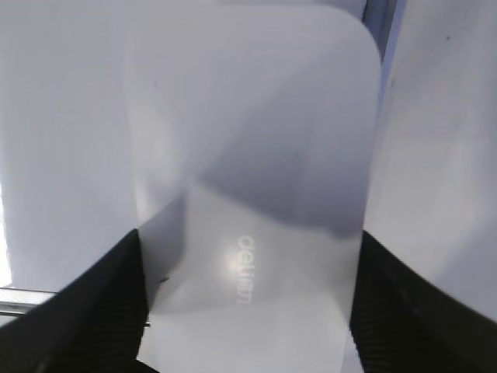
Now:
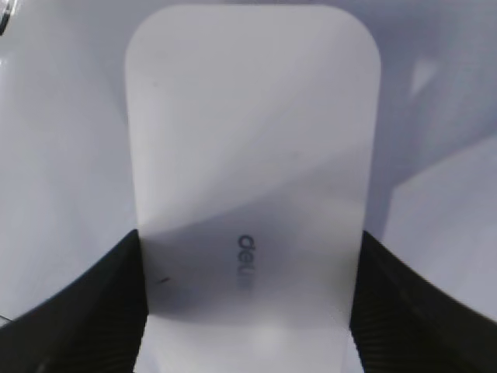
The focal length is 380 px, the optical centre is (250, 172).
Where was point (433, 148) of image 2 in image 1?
out of view
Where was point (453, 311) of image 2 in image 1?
on the gripper
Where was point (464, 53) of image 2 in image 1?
out of view
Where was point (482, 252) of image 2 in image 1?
[119, 58]
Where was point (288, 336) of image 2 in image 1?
out of view
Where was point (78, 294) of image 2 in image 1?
on the gripper
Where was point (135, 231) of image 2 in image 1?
on the gripper
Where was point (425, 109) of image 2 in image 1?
out of view
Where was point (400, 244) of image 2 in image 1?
[61, 80]
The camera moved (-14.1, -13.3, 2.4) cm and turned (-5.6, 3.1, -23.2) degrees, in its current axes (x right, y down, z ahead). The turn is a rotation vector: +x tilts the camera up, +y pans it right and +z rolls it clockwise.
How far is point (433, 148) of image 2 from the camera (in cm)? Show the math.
Match in image 1: out of view, so can't triangulate
Estimated depth ≈ 14.2 cm
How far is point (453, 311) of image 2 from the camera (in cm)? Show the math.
Match in image 1: it moves with the camera, so can't triangulate
Estimated depth ≈ 7.4 cm
